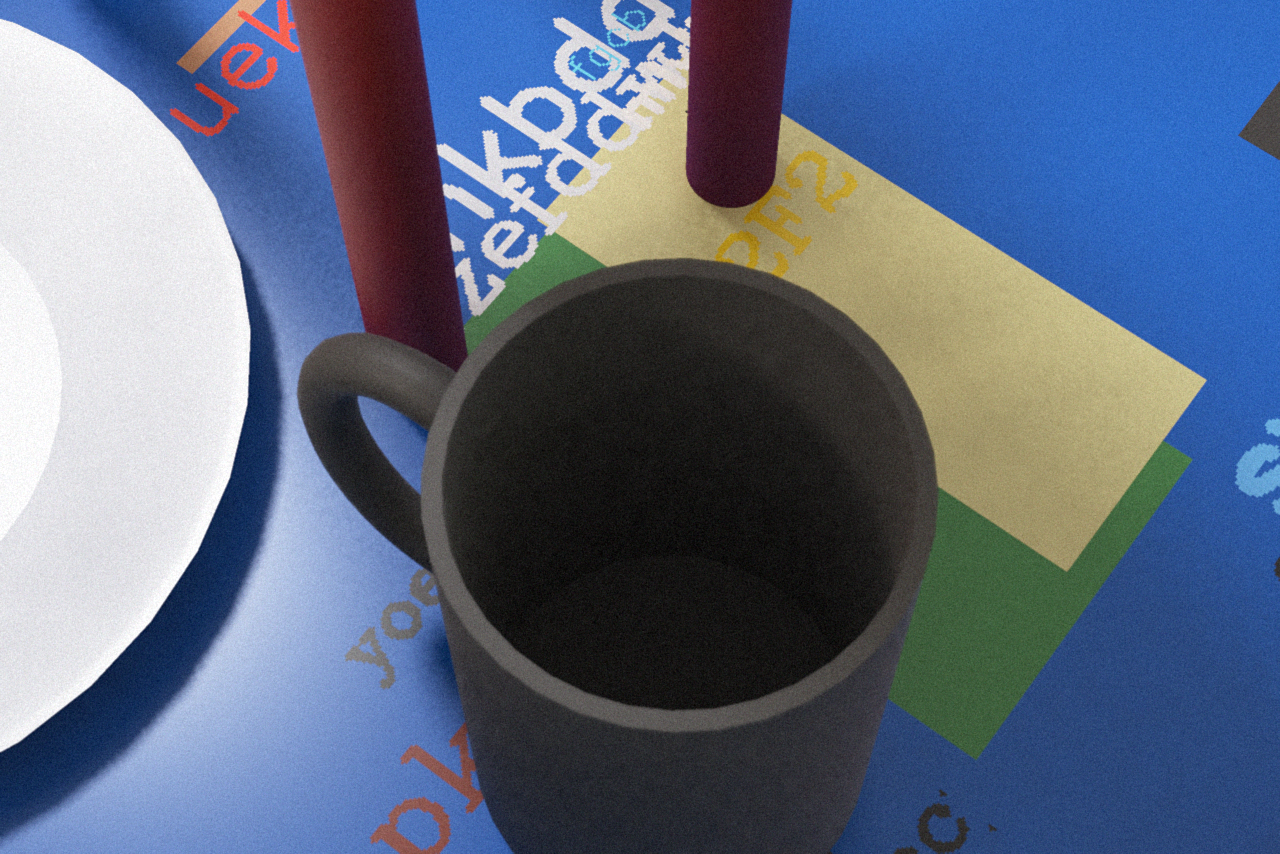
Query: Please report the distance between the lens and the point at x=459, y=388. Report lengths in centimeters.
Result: 33.9 cm
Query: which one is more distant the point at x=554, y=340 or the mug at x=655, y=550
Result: the mug at x=655, y=550
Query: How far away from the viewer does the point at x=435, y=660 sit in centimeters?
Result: 44.1 cm
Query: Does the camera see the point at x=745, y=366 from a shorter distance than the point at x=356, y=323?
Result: yep
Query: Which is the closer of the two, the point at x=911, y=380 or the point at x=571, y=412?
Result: the point at x=571, y=412
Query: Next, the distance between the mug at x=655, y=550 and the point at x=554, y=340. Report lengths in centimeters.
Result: 9.8 cm
